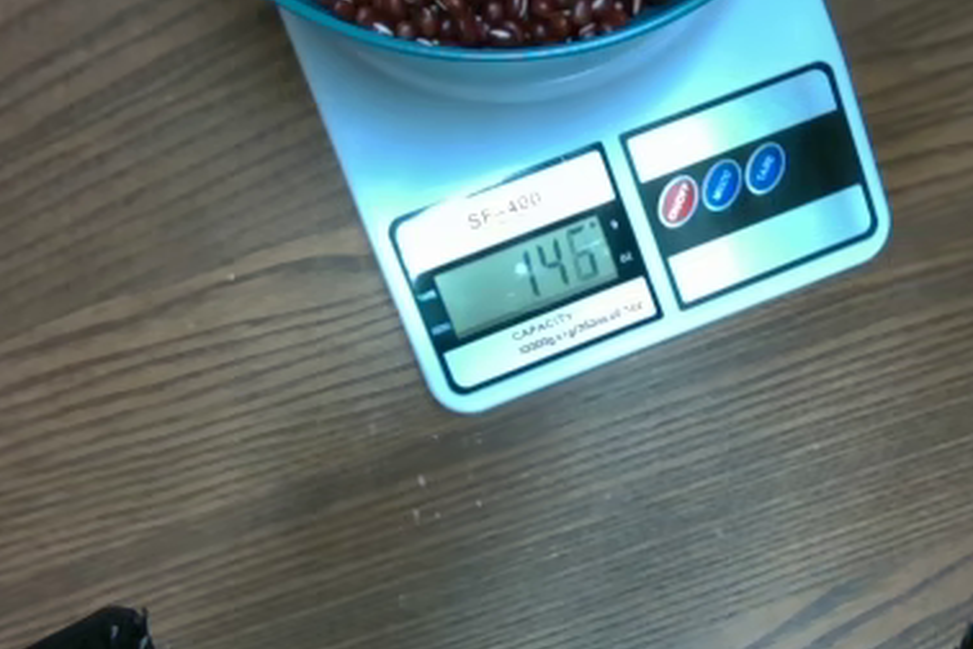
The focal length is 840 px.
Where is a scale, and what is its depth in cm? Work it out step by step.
Pixel: (590, 220)
Endpoints: (365, 221), (835, 39)
Span in pixels = sqrt((835 - 365)**2 + (221 - 39)**2) = 504 px
True span ~ 15.1 cm
Distance = focal length * true span / span in pixels = 840 * 15.1 / 504 = 25.2 cm
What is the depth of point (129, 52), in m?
0.260
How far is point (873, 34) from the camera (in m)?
0.274
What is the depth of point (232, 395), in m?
0.264
